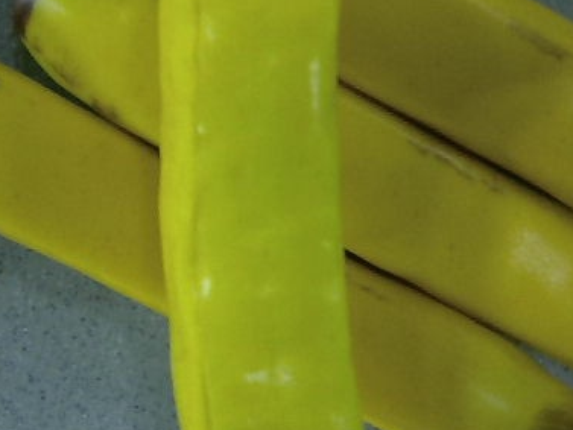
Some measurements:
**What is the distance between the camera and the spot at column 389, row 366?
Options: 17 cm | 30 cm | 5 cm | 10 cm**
17 cm

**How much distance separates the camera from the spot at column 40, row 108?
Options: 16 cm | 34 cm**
16 cm

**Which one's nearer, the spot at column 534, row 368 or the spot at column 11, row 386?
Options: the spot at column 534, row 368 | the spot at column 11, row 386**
the spot at column 534, row 368

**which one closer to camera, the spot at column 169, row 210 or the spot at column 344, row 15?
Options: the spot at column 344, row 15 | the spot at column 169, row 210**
the spot at column 169, row 210

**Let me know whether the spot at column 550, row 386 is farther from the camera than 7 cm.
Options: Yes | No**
Yes

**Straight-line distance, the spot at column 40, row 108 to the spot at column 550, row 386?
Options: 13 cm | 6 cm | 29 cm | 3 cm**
13 cm

